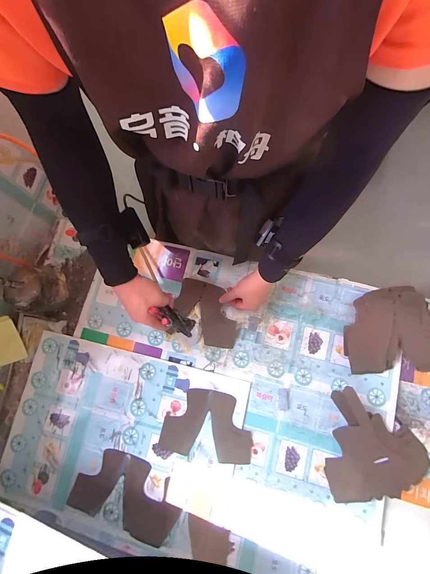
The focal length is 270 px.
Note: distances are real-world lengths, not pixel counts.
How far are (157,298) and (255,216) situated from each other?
21.9 cm

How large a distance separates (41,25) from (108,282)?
33.5 centimetres

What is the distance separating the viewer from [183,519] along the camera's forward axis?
595 millimetres

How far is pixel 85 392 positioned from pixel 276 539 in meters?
0.54

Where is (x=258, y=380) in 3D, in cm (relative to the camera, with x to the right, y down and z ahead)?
(10.1, 22.0, 63.7)

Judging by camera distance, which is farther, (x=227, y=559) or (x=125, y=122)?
(x=227, y=559)

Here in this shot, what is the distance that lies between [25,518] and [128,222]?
0.54 meters

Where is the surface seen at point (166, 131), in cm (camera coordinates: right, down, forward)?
(-5.1, -16.4, 28.5)

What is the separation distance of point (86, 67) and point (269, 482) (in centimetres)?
75.0

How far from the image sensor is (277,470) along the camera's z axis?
601mm

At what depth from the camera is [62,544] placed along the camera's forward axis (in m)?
0.47

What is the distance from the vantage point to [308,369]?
24.92 inches

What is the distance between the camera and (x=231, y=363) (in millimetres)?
648

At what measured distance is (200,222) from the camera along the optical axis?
1.497 ft

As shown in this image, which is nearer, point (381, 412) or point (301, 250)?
point (301, 250)

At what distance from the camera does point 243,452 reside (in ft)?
2.01

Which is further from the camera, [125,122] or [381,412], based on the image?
[381,412]

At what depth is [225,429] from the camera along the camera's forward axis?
24.34 inches

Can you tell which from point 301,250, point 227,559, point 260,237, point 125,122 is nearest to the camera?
point 125,122

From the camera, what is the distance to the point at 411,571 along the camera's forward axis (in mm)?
554

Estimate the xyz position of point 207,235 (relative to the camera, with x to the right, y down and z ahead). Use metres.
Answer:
(-0.013, -0.093, 0.491)

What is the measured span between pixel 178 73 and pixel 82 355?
0.64 m

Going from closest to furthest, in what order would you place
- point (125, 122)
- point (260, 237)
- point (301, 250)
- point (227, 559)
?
point (125, 122) → point (301, 250) → point (260, 237) → point (227, 559)
